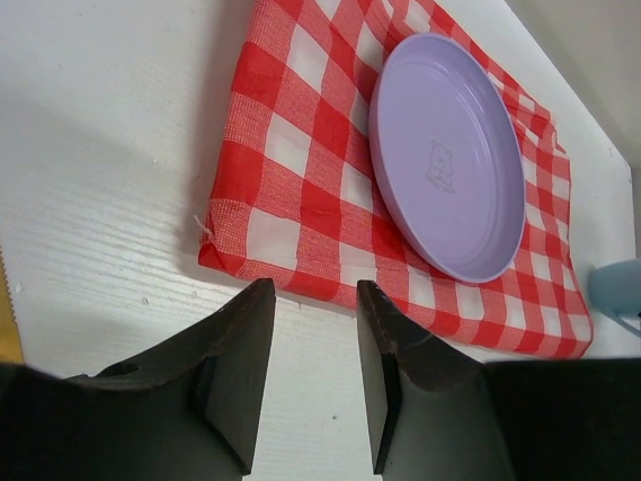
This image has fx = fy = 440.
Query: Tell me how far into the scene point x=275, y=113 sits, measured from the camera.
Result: Approximately 0.24 m.
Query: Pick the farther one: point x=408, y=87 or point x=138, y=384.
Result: Point x=408, y=87.
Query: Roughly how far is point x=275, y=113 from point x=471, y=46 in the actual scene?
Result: Approximately 0.28 m.
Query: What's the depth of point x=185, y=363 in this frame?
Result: Approximately 0.08 m.
